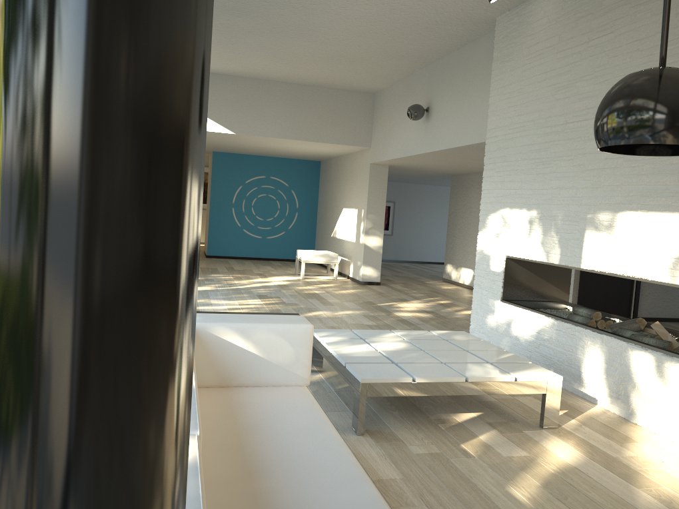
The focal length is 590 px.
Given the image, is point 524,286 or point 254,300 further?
point 254,300

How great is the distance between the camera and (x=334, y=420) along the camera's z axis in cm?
330

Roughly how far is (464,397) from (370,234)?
5752 mm

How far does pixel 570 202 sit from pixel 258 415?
302 cm

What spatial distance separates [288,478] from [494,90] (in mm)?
4569

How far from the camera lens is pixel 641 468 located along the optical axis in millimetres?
2945

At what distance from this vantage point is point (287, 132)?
901cm

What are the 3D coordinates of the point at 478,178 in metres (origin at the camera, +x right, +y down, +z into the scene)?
(2.33, -1.28, 9.88)

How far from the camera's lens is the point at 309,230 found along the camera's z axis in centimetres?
1275

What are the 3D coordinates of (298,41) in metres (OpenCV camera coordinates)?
(-0.47, -2.42, 6.70)

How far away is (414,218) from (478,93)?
8.52m

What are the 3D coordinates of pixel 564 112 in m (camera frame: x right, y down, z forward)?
(1.68, -1.07, 4.41)

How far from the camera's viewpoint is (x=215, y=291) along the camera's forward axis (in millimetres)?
7747

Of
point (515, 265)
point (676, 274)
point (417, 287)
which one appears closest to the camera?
point (676, 274)

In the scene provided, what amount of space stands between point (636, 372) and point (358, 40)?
4.50 m

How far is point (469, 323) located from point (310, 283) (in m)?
3.23

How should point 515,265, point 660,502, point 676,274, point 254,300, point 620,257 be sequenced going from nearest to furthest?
1. point 660,502
2. point 676,274
3. point 620,257
4. point 515,265
5. point 254,300

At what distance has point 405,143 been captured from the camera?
7953 mm

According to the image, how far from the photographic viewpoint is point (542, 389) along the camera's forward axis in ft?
11.1

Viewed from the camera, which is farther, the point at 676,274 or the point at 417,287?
the point at 417,287

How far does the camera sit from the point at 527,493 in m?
2.58

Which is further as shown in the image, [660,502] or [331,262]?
[331,262]

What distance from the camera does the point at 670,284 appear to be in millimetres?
3418
